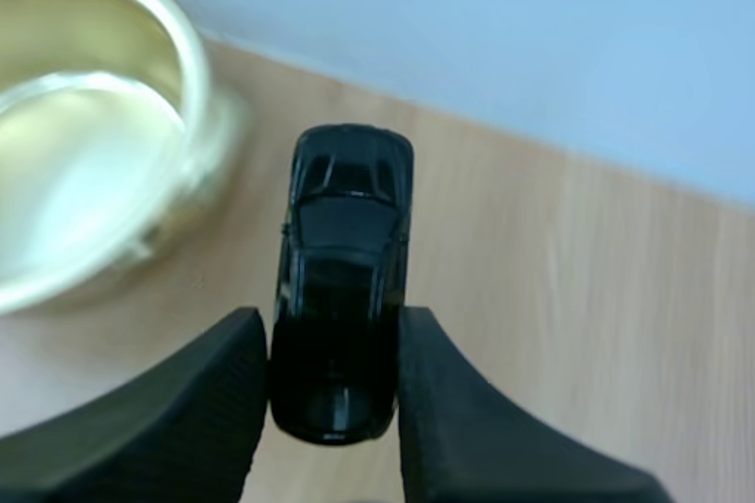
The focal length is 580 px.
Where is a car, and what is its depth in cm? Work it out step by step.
Location: (344, 233)
Edge pixels: (278, 279), (403, 290)
Size in the image = √((403 − 278)² + (290 − 279)²) = 125 px
Real size ≈ 2.5 cm
Distance = focal length × real size ÷ size in the image = 580 × 2.5 ÷ 125 = 11.6 cm
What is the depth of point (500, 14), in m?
0.241
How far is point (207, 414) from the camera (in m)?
0.083
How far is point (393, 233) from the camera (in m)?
0.118
